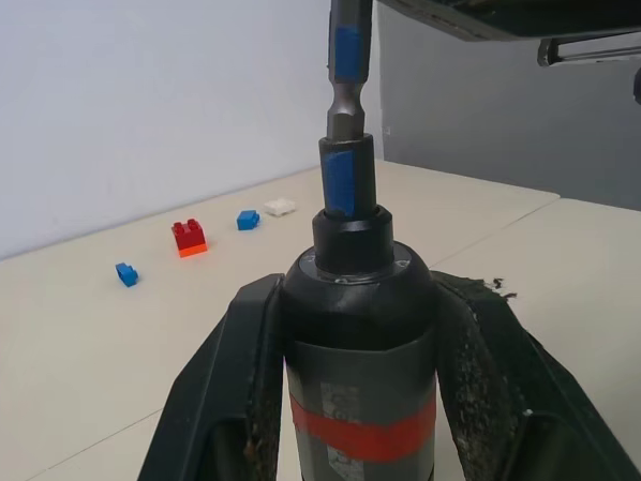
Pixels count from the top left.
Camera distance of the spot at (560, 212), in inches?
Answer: 19.7 in
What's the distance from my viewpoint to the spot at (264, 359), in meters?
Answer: 0.067 m
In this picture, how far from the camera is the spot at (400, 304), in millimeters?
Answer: 80 mm
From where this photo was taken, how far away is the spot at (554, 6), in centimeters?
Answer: 7.1 cm
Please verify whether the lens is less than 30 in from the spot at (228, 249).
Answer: yes
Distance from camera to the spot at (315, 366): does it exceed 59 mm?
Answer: yes
